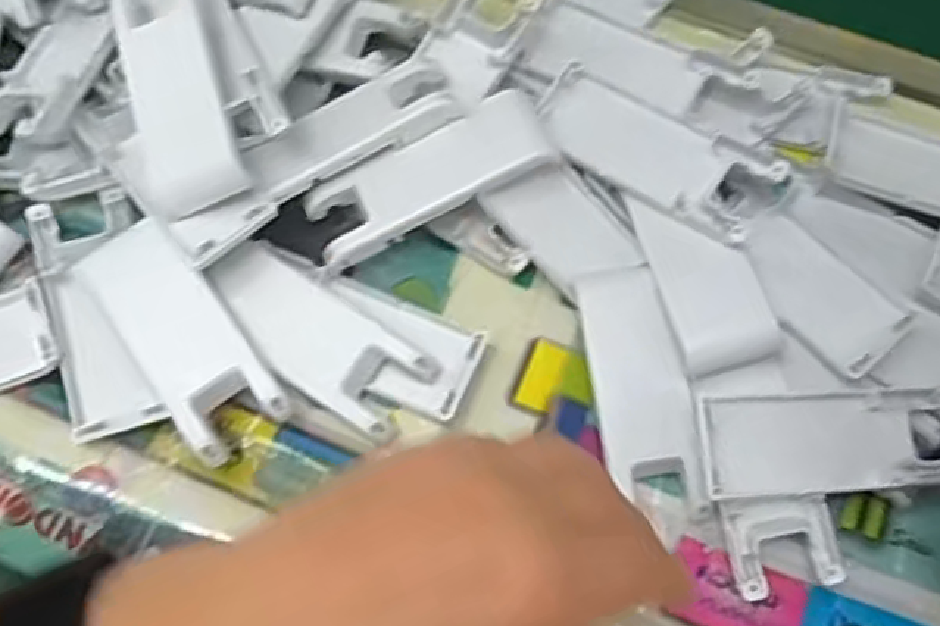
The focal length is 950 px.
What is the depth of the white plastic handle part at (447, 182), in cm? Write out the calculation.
Edges: (323, 259), (551, 141)
Physical size ≈ 10.5 cm
Apparent size = sqrt((551 - 323)^2 + (259 - 141)^2) = 257 px
Depth = focal length * physical size / apparent size = 950 * 10.5 / 257 = 38.8 cm
